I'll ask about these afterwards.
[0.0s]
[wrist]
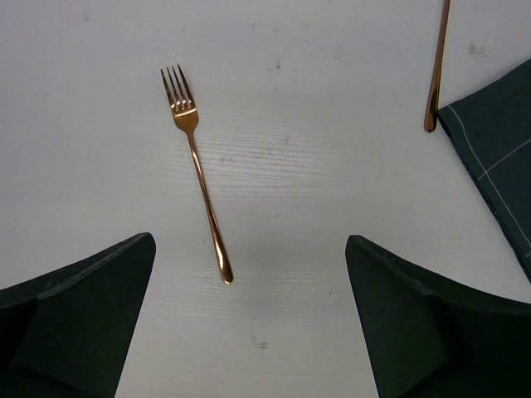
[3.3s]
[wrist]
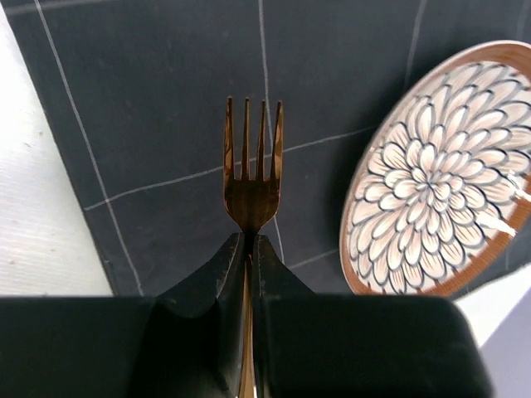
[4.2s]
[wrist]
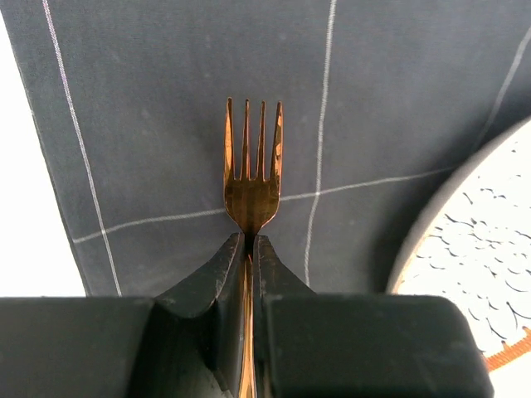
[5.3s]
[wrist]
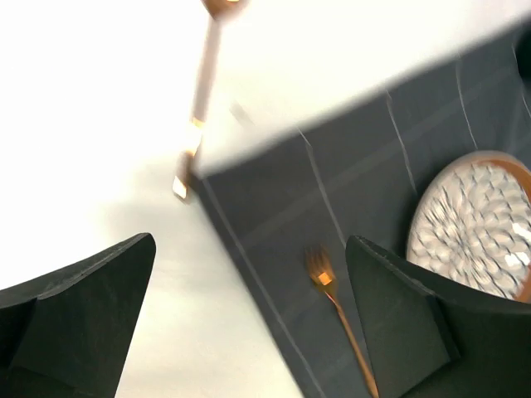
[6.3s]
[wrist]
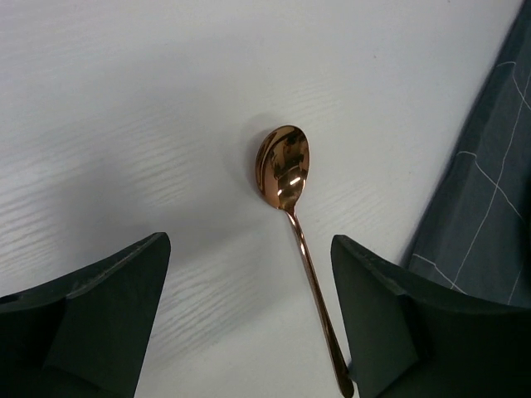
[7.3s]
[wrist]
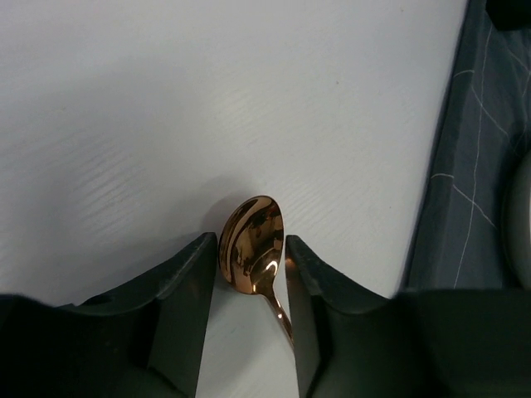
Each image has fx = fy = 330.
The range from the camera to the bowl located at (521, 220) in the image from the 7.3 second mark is 11.2 inches.
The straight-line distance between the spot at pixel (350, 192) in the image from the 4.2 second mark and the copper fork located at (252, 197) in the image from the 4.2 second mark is 2.3 inches.
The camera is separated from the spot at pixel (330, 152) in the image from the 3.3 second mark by 8.2 inches.
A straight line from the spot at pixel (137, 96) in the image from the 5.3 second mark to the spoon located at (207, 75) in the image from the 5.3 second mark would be 2.3 inches long.
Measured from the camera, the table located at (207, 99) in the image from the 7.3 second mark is 5.8 inches away.
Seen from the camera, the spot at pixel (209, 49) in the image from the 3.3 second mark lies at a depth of 6.2 inches.
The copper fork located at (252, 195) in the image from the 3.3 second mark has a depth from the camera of 5.2 inches.
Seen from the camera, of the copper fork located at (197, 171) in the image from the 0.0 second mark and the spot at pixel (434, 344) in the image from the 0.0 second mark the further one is the copper fork located at (197, 171) in the image from the 0.0 second mark.
